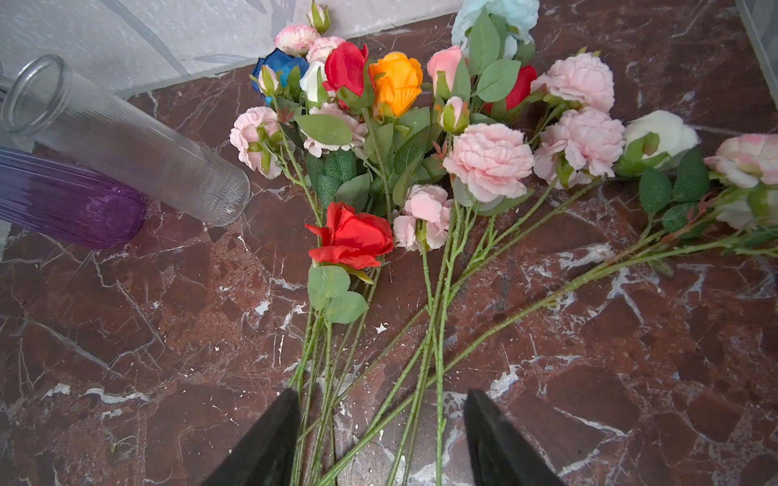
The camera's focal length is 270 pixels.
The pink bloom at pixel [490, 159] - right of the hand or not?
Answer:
Yes.
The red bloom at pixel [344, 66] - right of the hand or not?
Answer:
No.
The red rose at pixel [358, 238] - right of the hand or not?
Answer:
No.
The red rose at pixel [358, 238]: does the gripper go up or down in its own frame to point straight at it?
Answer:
Down.
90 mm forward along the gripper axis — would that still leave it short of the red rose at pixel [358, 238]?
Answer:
Yes.
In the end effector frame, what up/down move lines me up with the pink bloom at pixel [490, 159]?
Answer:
Up: 46 mm.
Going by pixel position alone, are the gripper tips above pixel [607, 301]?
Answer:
No.
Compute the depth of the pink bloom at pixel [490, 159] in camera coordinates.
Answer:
218 mm.
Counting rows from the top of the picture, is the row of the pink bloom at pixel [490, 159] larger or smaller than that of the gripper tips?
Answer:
Smaller.
